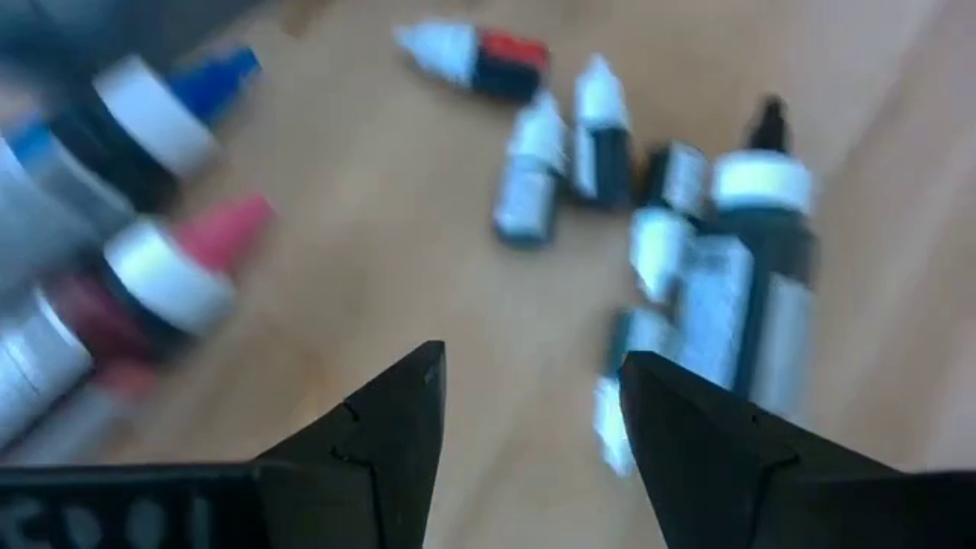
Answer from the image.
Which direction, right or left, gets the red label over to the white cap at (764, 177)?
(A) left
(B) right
(B) right

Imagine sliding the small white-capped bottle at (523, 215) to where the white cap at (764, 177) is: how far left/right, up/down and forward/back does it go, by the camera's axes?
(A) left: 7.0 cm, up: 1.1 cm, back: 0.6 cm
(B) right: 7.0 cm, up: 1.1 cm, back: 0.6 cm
(B) right: 7.0 cm, up: 1.1 cm, back: 0.6 cm

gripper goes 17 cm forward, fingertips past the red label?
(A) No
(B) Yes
(B) Yes

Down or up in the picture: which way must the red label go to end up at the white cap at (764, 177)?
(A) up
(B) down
(B) down

